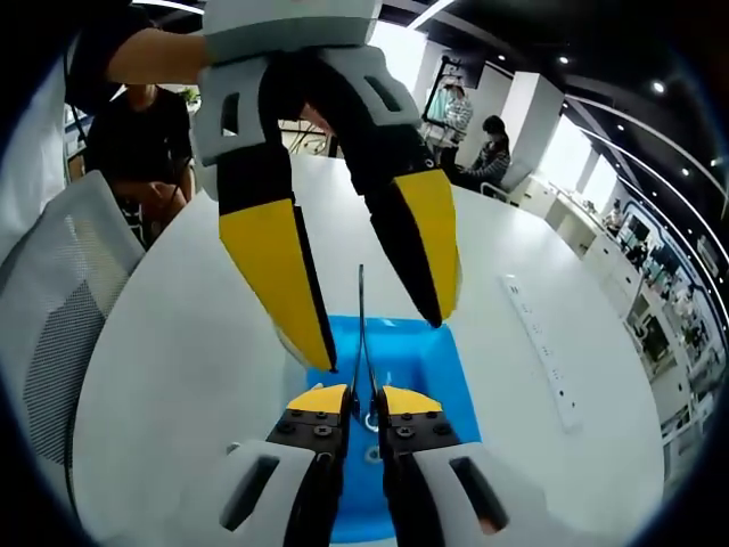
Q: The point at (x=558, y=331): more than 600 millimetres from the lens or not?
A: No
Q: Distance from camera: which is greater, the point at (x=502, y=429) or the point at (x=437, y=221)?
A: The point at (x=502, y=429)
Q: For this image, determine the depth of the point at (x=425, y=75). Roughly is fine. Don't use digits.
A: Two thousand six hundred sixty-four millimetres
